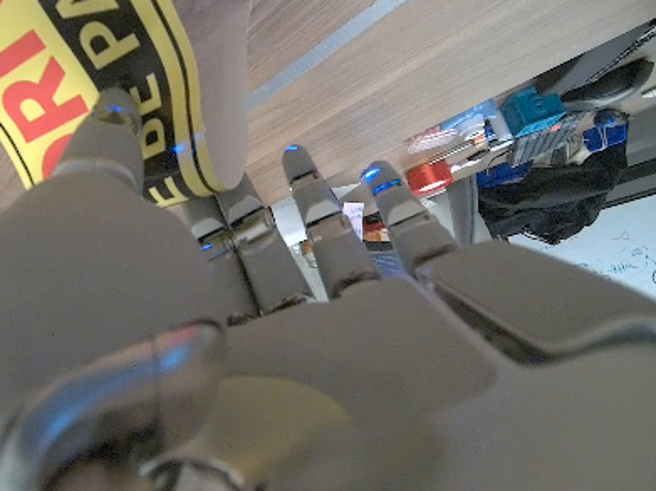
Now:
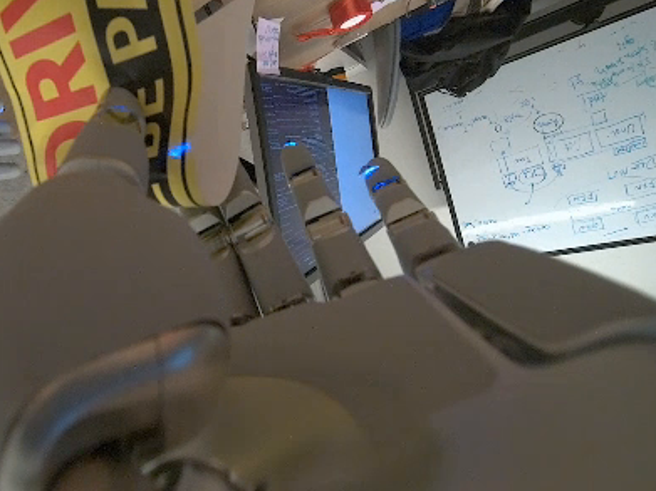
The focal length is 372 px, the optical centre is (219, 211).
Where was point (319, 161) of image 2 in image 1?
hidden
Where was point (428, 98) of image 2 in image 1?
[513, 239]
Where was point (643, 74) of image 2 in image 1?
out of view
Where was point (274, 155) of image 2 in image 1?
hidden
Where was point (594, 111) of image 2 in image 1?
out of view
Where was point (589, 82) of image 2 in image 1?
out of view
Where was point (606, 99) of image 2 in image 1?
out of view
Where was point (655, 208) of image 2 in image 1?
out of view
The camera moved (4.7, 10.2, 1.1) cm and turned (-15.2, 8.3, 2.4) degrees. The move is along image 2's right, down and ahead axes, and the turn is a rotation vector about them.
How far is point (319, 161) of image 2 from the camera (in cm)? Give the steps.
In image 1: hidden, so can't triangulate
Depth ~ 74.6 cm
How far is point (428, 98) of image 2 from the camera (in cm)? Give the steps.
In image 1: (513, 239)
Lens distortion: small, but non-square pixels can throw off triangulation
Depth ~ 169.5 cm
